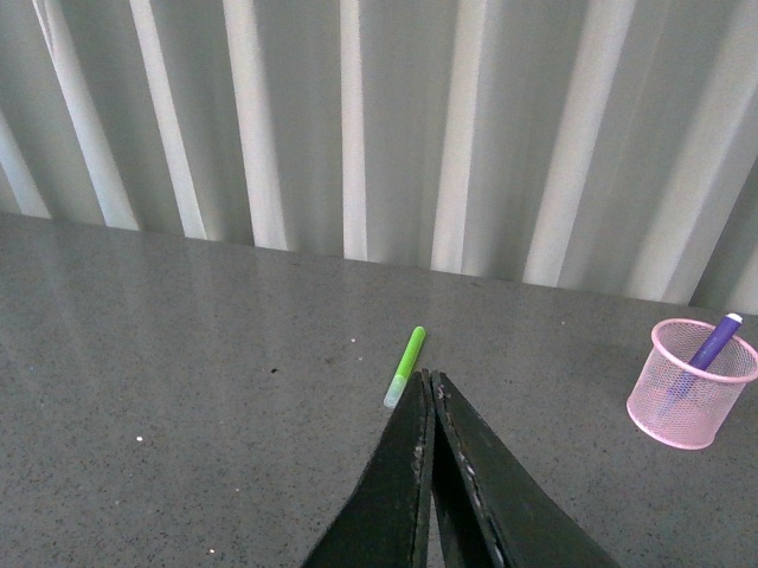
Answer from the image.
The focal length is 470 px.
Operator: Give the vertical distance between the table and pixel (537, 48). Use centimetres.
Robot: 31.5 centimeters
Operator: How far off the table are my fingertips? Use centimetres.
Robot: 28.4 centimeters
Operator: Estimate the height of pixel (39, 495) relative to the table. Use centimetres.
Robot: 0.0 centimeters
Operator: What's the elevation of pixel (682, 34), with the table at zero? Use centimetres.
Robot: 33.7 centimeters
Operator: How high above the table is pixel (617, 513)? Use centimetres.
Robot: 0.0 centimeters
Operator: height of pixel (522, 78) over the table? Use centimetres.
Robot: 28.2 centimeters
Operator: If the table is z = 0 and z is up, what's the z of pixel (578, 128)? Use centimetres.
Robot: 23.2 centimeters
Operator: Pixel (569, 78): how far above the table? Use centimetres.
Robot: 28.6 centimeters
